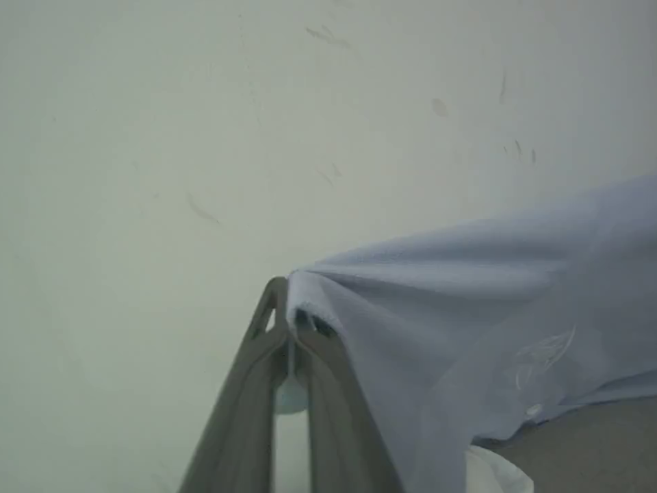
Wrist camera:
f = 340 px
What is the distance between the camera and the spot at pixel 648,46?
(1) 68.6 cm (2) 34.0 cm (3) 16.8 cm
(2) 34.0 cm
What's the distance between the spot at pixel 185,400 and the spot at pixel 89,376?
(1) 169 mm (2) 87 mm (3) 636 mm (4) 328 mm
(2) 87 mm
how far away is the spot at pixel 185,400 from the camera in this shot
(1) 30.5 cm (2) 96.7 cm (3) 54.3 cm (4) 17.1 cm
(1) 30.5 cm
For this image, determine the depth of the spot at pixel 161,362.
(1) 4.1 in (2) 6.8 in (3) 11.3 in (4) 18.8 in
(3) 11.3 in
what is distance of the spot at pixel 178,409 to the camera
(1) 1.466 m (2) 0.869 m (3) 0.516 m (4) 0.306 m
(4) 0.306 m
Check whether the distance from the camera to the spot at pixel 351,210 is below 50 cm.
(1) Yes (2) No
(1) Yes
